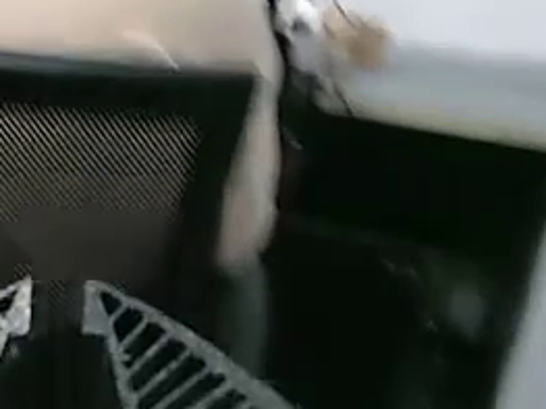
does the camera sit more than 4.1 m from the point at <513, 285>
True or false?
False.
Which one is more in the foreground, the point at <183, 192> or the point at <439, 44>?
The point at <183, 192> is nearer the lens.
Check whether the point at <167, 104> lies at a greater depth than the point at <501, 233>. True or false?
False.
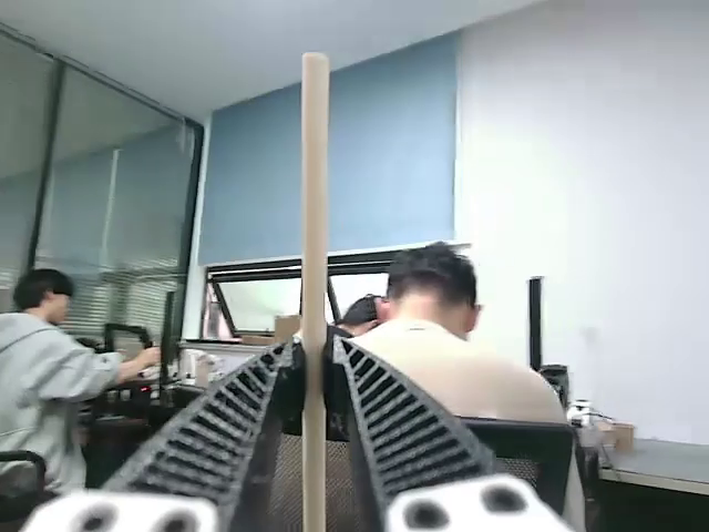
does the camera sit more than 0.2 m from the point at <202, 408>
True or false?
False.
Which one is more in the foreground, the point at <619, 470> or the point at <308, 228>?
The point at <308, 228> is nearer the lens.
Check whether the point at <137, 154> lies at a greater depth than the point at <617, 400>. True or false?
True.
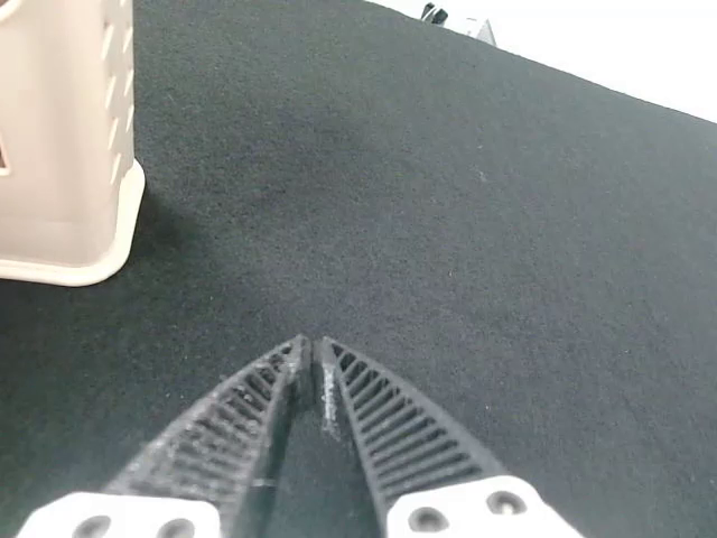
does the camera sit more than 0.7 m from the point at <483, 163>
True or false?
False.
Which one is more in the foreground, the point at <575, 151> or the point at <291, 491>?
The point at <291, 491> is nearer the lens.
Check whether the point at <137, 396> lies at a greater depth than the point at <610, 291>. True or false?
False.
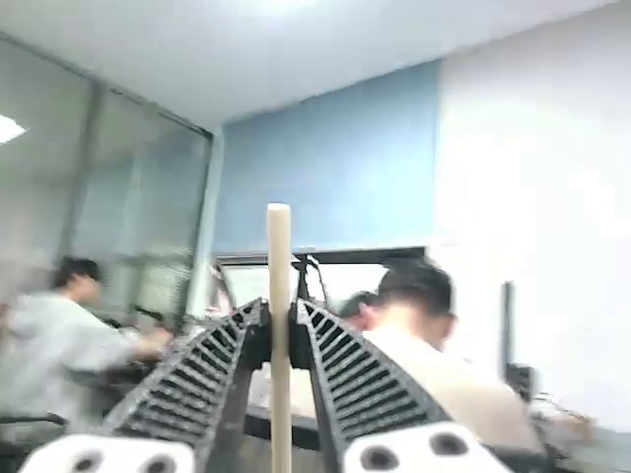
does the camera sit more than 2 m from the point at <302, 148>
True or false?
True.
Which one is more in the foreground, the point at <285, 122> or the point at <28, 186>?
The point at <28, 186> is nearer the lens.
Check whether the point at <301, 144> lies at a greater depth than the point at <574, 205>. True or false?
True.
